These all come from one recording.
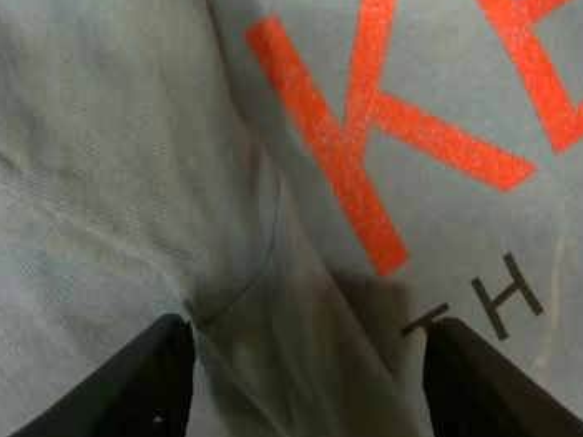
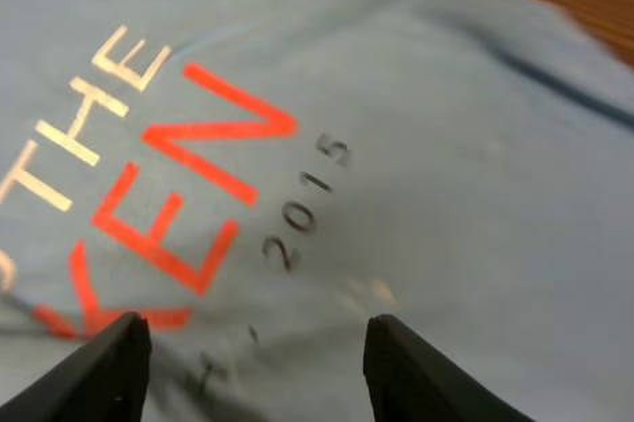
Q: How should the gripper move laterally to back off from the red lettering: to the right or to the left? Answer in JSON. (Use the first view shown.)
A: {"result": "left"}
